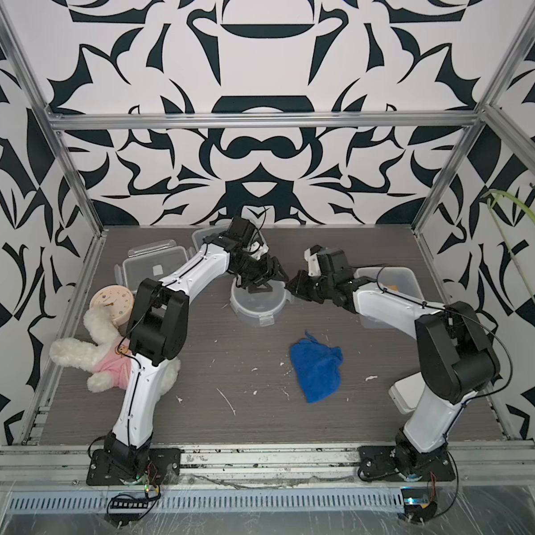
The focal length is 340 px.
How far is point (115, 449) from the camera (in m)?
0.649
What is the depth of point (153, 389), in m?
0.624
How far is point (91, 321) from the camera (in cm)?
89.2
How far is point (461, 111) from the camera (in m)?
0.937
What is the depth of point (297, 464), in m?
0.764
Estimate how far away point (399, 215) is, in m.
1.237
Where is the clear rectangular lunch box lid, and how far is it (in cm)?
(138, 258), 113.0 cm
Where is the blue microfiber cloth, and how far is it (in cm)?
(318, 364), 85.9 cm
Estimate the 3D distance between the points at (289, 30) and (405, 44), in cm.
28.6
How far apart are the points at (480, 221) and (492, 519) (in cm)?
71.7
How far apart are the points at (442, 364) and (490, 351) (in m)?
0.085
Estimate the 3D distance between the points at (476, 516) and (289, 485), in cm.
38.6
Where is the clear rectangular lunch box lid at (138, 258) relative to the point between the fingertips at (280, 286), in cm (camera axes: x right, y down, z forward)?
-45.4, -7.7, 18.9
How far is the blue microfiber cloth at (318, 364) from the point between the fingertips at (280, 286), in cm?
22.7
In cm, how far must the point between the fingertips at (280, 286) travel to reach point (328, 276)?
20.7
